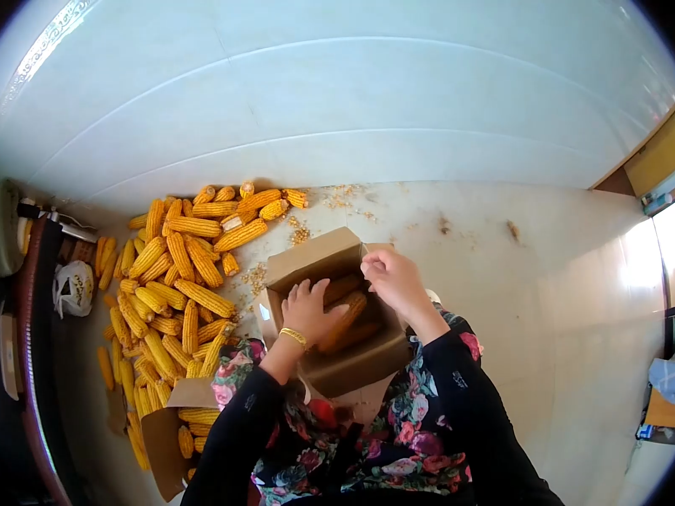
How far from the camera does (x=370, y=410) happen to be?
711 mm

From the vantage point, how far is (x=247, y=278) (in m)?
0.858

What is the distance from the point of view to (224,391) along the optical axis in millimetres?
335

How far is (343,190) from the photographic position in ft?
3.054

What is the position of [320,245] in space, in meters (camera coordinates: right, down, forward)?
(-0.037, -0.016, 0.566)

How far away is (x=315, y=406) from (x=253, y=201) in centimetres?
69.2

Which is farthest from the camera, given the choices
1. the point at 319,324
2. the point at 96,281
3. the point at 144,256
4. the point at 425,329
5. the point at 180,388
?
the point at 96,281

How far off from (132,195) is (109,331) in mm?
597

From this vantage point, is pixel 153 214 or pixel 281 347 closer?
pixel 281 347

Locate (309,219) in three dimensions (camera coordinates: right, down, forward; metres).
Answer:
(-0.100, -0.118, 0.913)

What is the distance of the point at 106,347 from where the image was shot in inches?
30.27

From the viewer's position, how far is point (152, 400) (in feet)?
2.271

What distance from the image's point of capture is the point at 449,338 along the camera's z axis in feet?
1.032

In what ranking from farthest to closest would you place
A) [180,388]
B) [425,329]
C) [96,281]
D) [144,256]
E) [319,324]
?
[96,281] → [144,256] → [180,388] → [319,324] → [425,329]

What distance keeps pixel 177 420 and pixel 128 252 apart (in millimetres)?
736

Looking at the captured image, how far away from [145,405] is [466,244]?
4.527ft

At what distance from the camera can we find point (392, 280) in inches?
13.47

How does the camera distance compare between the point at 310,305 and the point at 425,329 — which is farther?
the point at 310,305

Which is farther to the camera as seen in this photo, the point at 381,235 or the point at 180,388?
the point at 381,235

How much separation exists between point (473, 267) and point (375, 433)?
24.84 inches

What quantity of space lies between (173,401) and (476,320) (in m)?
0.976

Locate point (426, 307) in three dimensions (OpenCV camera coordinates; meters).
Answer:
(0.117, 0.071, 0.321)

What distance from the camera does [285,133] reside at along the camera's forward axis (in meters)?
0.655
